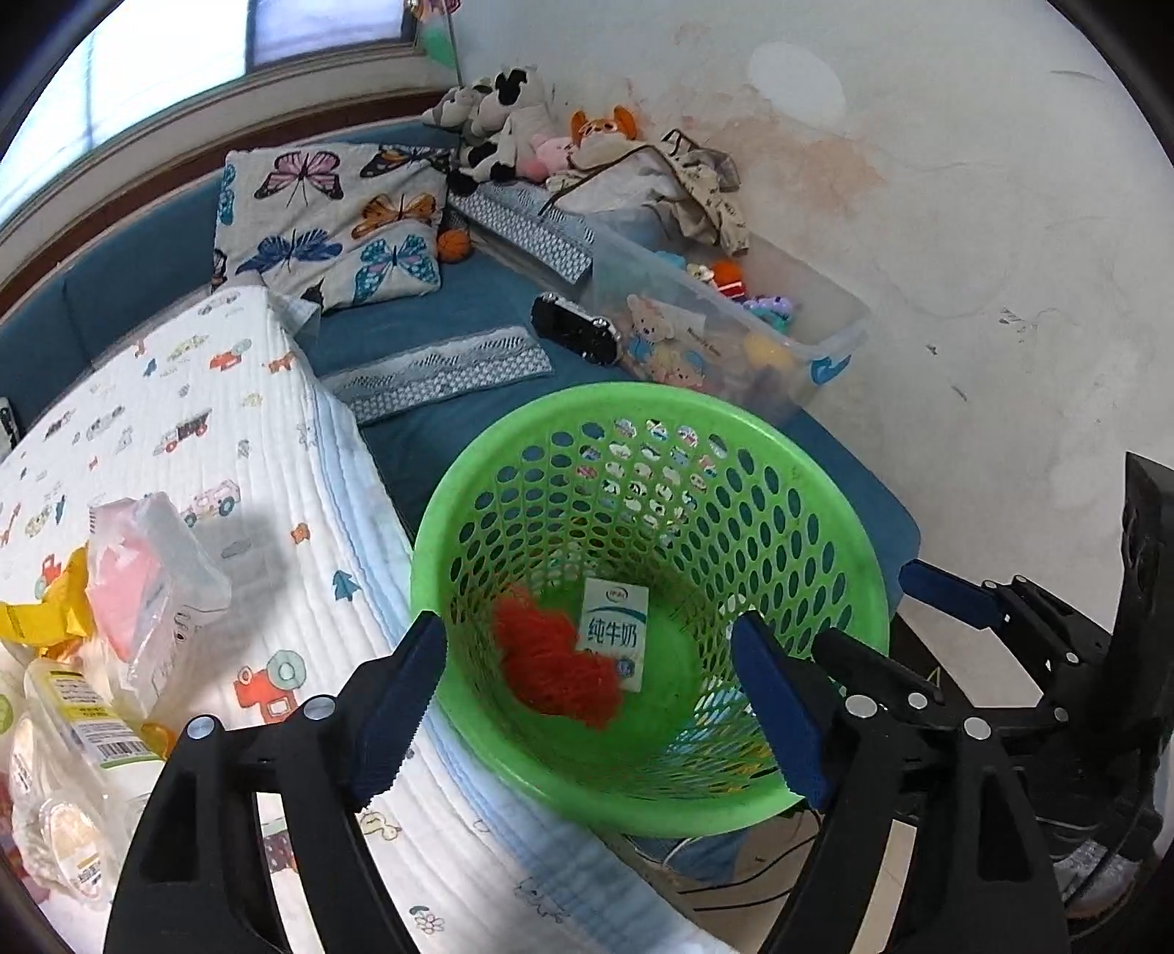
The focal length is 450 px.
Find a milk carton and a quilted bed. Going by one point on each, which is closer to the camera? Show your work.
Milk carton: at (614, 630), depth ≈ 40.6 cm
Quilted bed: at (219, 410), depth ≈ 24.9 cm
Compare the depths: 24.9 < 40.6
Closer to the camera: quilted bed
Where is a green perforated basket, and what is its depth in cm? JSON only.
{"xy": [507, 483], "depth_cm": 27.7}
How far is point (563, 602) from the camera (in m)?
0.44
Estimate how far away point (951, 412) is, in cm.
57.4
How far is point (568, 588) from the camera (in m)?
0.45
